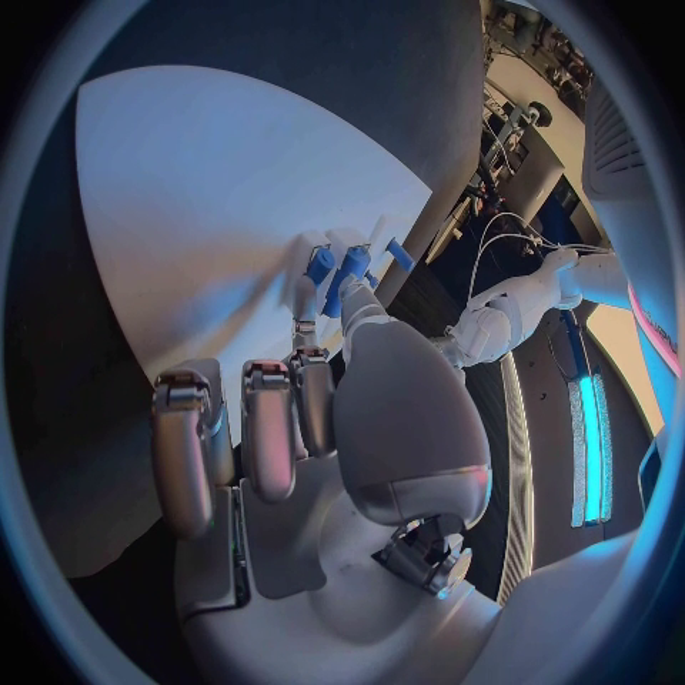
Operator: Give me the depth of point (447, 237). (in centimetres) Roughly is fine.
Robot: Estimated at 171 cm.
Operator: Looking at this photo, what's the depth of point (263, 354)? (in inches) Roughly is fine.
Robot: That's 7 in.
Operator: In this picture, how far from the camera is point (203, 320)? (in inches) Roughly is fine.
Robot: Somewhere near 4 in.
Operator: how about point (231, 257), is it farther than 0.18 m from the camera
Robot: Nope.
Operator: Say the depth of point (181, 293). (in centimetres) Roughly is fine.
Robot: It's 8 cm away.
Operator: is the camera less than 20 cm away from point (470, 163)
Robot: Nope.
